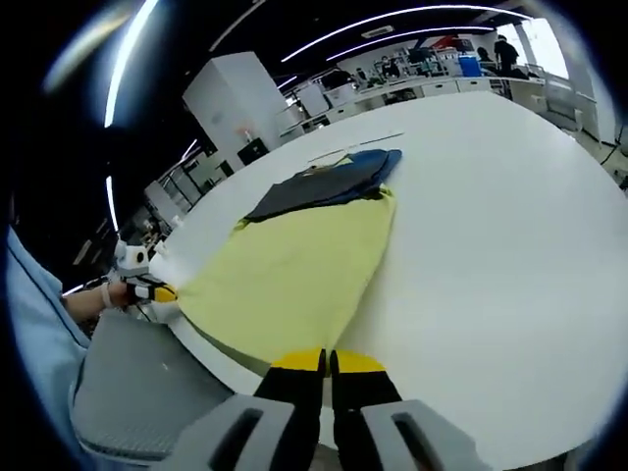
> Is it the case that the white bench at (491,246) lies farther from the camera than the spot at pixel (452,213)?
Nope.
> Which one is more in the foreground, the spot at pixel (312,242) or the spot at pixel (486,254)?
The spot at pixel (486,254).
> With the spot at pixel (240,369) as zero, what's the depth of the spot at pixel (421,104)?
Approx. 445 mm.
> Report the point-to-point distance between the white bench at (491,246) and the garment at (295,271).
Approx. 204 mm.
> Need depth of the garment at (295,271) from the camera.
Approx. 230 mm.
